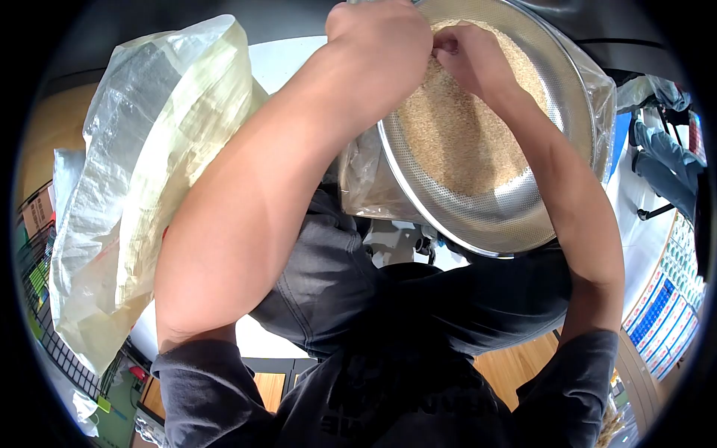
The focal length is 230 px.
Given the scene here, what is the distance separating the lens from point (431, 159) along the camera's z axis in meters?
0.298

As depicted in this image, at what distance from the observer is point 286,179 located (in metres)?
0.111

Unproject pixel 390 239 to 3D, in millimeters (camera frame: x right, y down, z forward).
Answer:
(87, 46, 717)

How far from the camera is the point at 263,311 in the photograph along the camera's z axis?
0.219m

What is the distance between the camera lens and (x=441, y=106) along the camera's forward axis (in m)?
0.270

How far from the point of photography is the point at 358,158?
11.66 inches

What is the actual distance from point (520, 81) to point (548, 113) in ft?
0.288

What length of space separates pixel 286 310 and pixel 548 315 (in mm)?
331

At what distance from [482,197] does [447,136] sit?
0.360 feet

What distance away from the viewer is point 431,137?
0.941 feet

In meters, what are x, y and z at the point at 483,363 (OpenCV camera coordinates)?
(0.532, 0.614, 0.773)

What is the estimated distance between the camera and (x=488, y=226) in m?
0.305

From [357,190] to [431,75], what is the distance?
0.198 meters

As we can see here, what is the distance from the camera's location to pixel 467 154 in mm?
295

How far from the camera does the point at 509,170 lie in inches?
12.11

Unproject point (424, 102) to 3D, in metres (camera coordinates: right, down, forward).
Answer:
(0.083, -0.165, 0.269)
